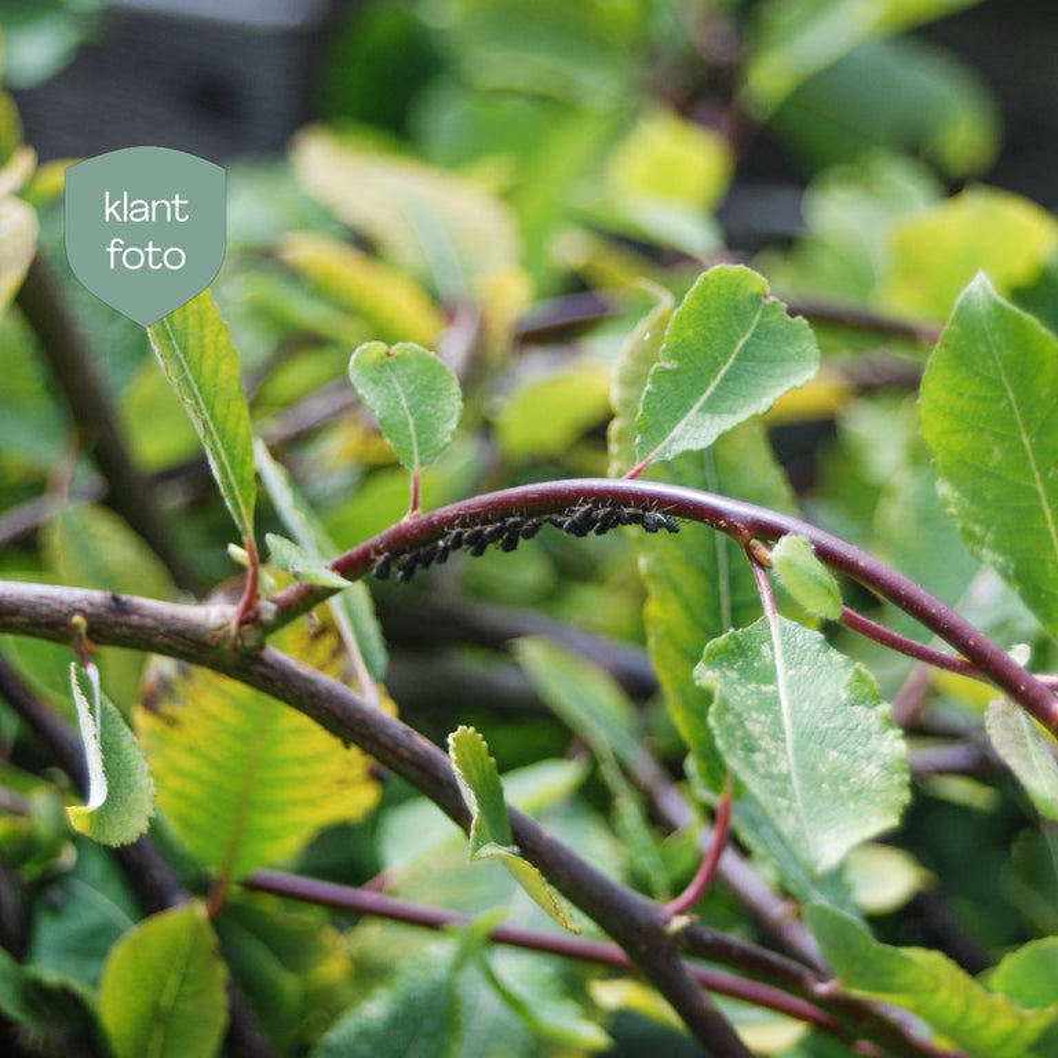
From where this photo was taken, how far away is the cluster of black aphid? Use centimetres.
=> 22.6 cm
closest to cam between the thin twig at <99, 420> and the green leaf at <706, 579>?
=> the green leaf
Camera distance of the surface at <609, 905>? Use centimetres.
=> 24.9 cm
